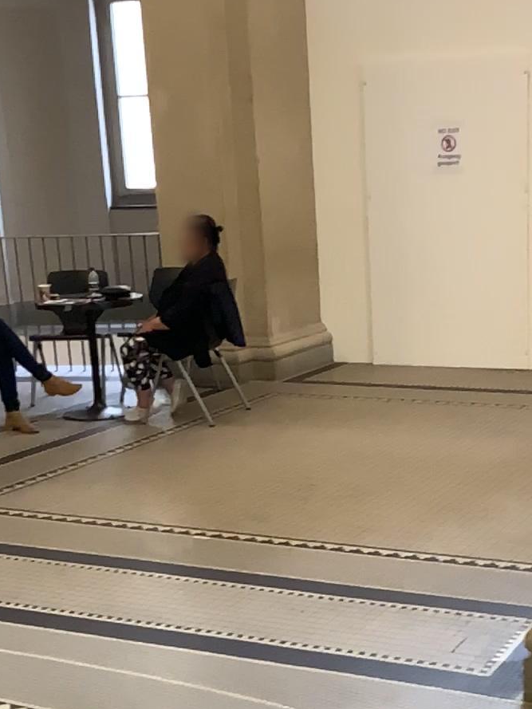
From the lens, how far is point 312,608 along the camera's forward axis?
4.29 m

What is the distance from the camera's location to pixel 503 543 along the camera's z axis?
184 inches

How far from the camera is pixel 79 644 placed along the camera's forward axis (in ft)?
13.5

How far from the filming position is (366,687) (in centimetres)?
361
